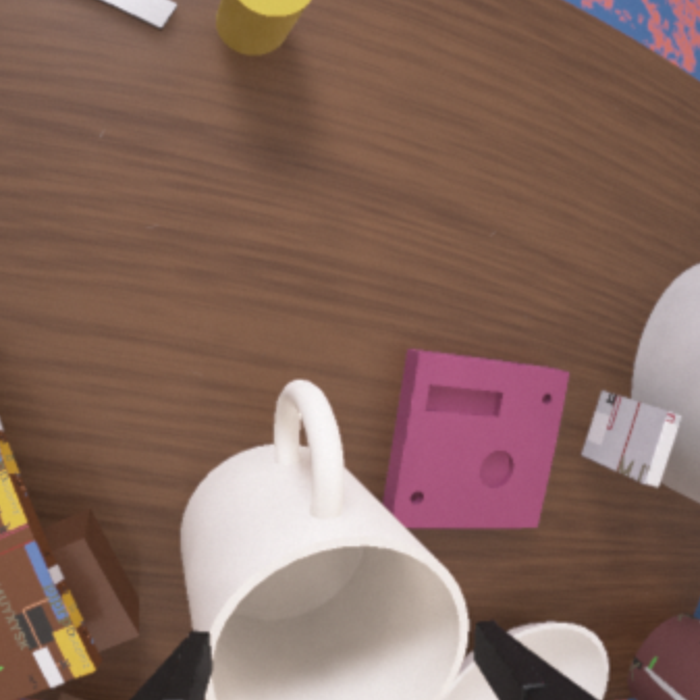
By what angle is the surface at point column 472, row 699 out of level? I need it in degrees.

0

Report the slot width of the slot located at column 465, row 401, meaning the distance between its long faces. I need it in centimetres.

1.2

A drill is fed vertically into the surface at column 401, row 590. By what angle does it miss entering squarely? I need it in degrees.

90

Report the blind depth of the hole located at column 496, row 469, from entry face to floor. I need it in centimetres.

0.4

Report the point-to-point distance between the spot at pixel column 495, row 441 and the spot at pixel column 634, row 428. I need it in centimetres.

7.2

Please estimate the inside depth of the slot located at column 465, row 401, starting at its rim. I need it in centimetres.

0.5

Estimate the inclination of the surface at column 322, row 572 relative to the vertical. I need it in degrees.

90

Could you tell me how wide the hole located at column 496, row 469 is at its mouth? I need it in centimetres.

1.9

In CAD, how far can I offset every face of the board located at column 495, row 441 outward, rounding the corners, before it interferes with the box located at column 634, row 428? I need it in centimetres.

2.9

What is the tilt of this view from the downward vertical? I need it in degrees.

19

